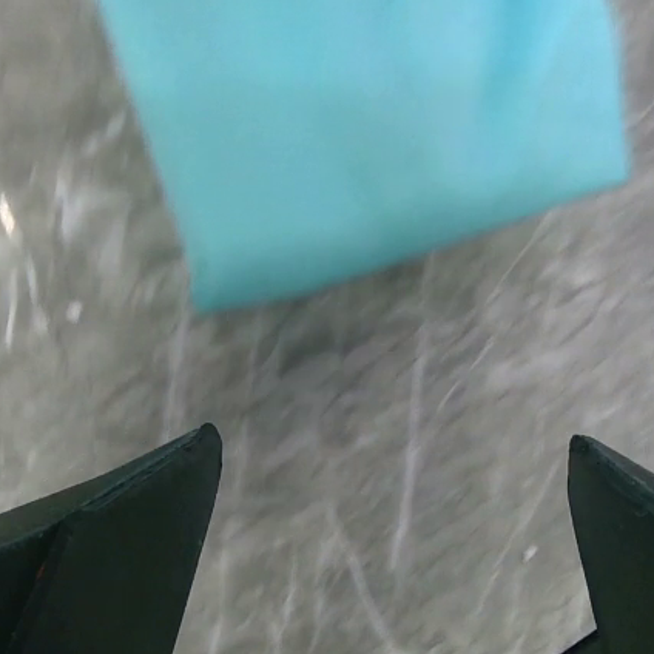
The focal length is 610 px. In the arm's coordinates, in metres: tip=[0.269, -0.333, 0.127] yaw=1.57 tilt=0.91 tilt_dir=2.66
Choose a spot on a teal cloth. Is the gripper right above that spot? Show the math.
Teal cloth: pixel (333, 139)
Going straight down, the gripper lands at: (263, 392)
Error right in the picture: about 0.016 m
Error up in the picture: about 0.093 m
Picture right, in the arm's axes = (cos(yaw), sin(yaw)) = (cos(1.57), sin(1.57)) = (0.001, 1.000)
Picture up, in the arm's axes = (-sin(yaw), cos(yaw)) = (-1.000, 0.001)
Move = error right * picture right + error up * picture up = 0.016 * (0.001, 1.000) + 0.093 * (-1.000, 0.001) = (-0.093, 0.016) m
Goal = tip + move = (0.269, -0.333) + (-0.093, 0.016) = (0.176, -0.317) m
Distance to move = sqrt((-0.093)^2 + 0.016^2) = 0.094 m
Lined up (within 0.02 m)? 0.094 >= 0.02, so no
